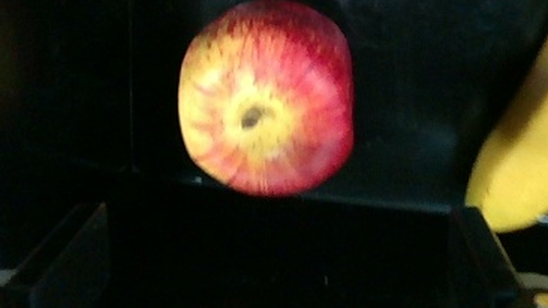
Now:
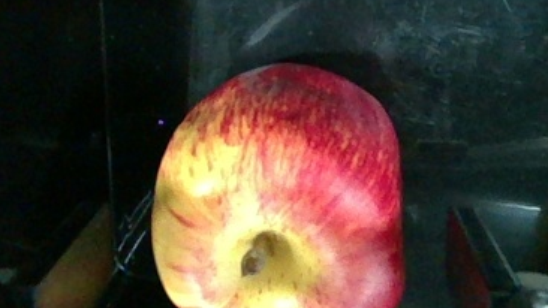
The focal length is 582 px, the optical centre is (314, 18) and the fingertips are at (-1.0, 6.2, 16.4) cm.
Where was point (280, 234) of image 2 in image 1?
[267, 103]
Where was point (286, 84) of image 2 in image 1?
[271, 7]
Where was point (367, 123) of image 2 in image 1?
[328, 32]
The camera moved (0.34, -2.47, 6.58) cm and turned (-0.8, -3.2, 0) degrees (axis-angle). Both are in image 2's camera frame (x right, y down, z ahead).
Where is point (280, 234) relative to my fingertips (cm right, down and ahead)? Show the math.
In image 1: (267, 103)
Lens distortion: small
Corrected for the turn = (267, 103) rotated by (0.8, 3.2, 0) degrees = (300, 94)
Parallax in y = 94 - 234 = -140 px
Pixels from centre = 94 - 18 = 76 px
Depth = (focal length * move down - pixels from centre * move ahead) / parallax = (582 * (-2.47) - 76 * 6.58) / (-140) = (-1437.54 - 500.08) / (-140) = -1937.62 / (-140) = 13.8 cm
Right of the camera = (x - centre x) * depth / focal length = (280 - 314) * 13.8 / 582 = -0.8 cm
Down from the camera = (y - centre y) * depth / focal length = (234 - 18) * 13.8 / 582 = 5.1 cm
From the fingertips = (right, down, depth) - fingertips = (-0.8, 5.1, 13.8) - (-1.0, 6.2, 16.4) = (0.2, -1.1, -2.6) cm
Between the fingers? maybe
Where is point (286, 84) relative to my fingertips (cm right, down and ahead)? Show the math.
In image 1: (271, 7)
Lens distortion: small
Corrected for the turn = (271, 7) rotated by (0.8, 3.2, 0) degrees = (304, -1)
Parallax in y = -1 - 84 = -85 px
Pixels from centre = -1 - 18 = -19 px
Depth = (focal length * move down - pixels from centre * move ahead) / parallax = (582 * (-2.47) - (-19) * 6.58) / (-85) = (-1437.54 - (-125.02)) / (-85) = -1312.52 / (-85) = 15.4 cm
Right of the camera = (x - centre x) * depth / focal length = (286 - 314) * 15.4 / 582 = -0.7 cm
Down from the camera = (y - centre y) * depth / focal length = (84 - 18) * 15.4 / 582 = 1.7 cm
From the fingertips = (right, down, depth) - fingertips = (-0.7, 1.7, 15.4) - (-1.0, 6.2, 16.4) = (0.3, -4.5, -1.0) cm
Between the fingers? no
